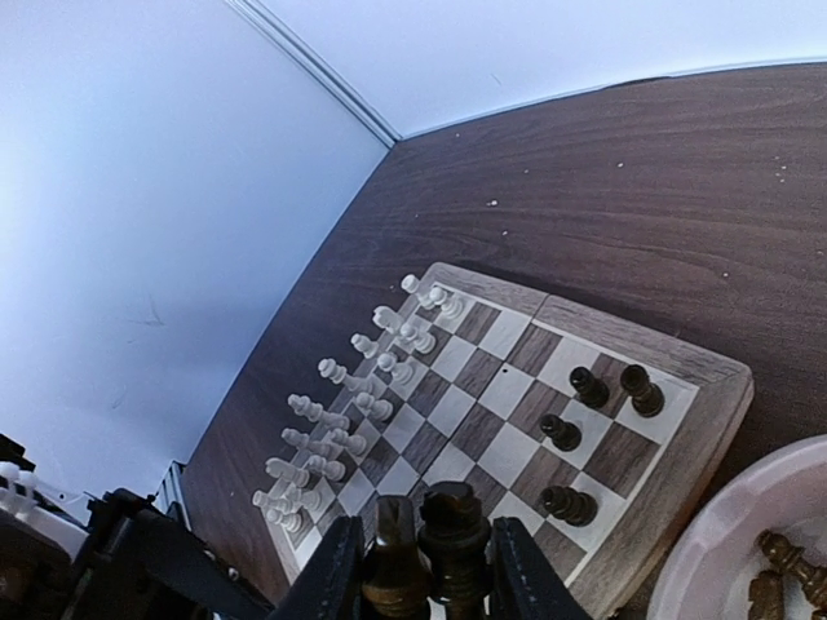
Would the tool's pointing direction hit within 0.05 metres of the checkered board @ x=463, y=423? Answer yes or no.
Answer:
No.
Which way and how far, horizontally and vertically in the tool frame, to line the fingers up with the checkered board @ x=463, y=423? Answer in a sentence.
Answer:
Move the gripper 0.025 metres right and 0.089 metres down.
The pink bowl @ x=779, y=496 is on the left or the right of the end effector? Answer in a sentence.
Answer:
That's right.
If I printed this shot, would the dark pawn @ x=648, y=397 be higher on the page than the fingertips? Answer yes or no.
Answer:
Yes.
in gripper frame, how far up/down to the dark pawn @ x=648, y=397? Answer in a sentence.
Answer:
The up/down offset of the dark pawn @ x=648, y=397 from the tool axis, in the tool frame, is 0.026 metres down.
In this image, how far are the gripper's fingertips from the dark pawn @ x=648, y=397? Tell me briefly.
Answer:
Estimated at 0.140 metres.
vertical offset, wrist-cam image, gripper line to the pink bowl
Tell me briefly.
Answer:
0.027 metres down.
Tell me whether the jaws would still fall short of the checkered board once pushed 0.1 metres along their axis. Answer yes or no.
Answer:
Yes.
